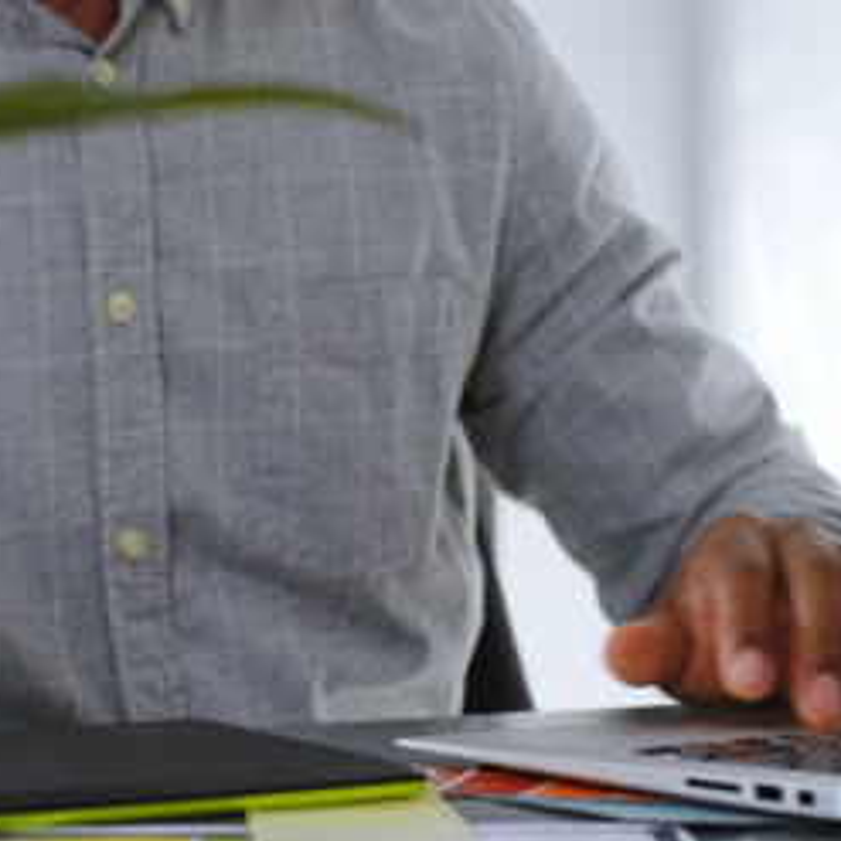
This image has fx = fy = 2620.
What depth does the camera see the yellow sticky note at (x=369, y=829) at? approximately 86.4 centimeters
